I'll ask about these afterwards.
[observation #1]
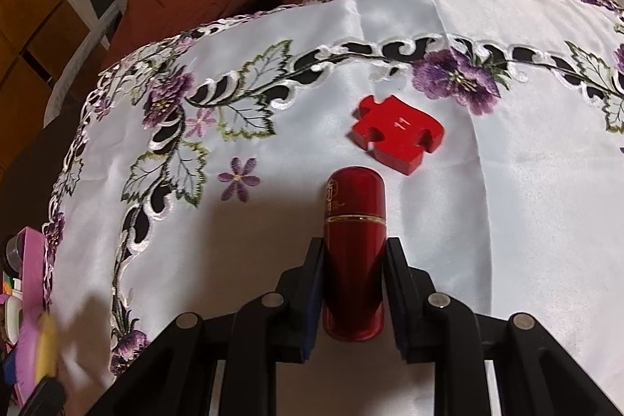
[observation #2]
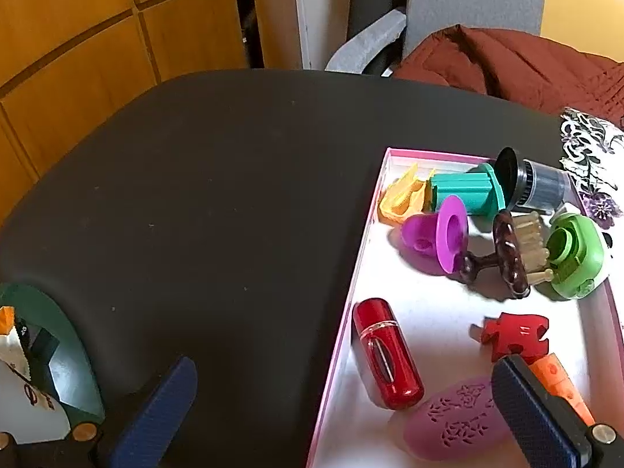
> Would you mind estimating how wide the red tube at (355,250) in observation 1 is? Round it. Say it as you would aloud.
two centimetres
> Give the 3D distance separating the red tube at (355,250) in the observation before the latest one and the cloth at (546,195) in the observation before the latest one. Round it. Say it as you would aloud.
eleven centimetres
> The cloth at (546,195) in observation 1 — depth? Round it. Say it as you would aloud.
thirteen centimetres
